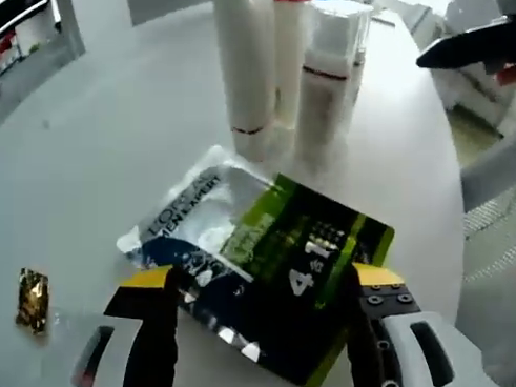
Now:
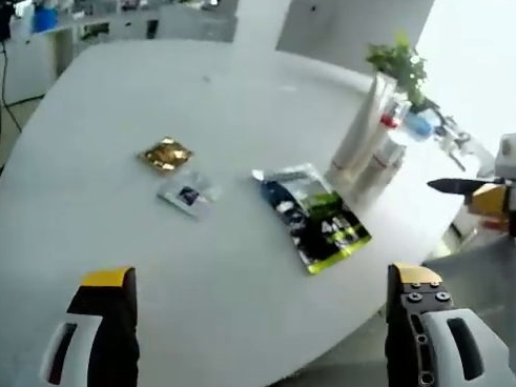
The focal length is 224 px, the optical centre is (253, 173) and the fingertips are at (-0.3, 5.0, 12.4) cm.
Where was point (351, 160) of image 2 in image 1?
[266, 102]
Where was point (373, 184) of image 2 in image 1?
[337, 122]
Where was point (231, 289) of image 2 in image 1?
out of view
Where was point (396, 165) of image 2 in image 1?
[358, 62]
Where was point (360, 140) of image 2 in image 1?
[258, 55]
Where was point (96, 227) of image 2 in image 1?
out of view
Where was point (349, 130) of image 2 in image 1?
[224, 54]
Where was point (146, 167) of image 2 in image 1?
[29, 337]
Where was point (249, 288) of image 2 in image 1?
out of view
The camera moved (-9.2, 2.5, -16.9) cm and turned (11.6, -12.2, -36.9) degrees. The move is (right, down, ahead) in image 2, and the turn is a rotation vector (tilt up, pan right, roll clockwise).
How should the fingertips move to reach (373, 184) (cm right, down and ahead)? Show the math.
Match in image 1: (337, 122)
Lens distortion: significant, but it mostly cancels in the depth
Corrected for the turn = (337, 122) rotated by (-11.6, 12.2, 36.9) degrees = (395, 246)
Shift in y = 246 - 184 = 62 px
Pixels from centre = 246 - 173 = 73 px
Depth = (focal length × move down - pixels from centre × move ahead) / shift = (224 × 2.5 - 73 × (-16.9)) / 62 = (560 - (-1233.7)) / 62 = 1793.7 / 62 = 28.9 cm
Right of the camera ≈ 17.2 cm
Down from the camera ≈ 1.6 cm
From the fingertips = (right, down, depth) - fingertips = (17.2, 1.6, 28.9) - (-0.3, 5.0, 12.4) = (17.5, -3.4, 16.5) cm
Between the fingers? no
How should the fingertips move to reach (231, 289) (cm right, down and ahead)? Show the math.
Match in image 1: out of view, so can't triangulate
Depth ≈ 18.7 cm
Right of the camera ≈ -2.1 cm
Down from the camera ≈ 10.8 cm
From the fingertips = (right, down, depth) - fingertips = (-2.1, 10.8, 18.7) - (-0.3, 5.0, 12.4) = (-1.8, 5.8, 6.3) cm
Between the fingers? no
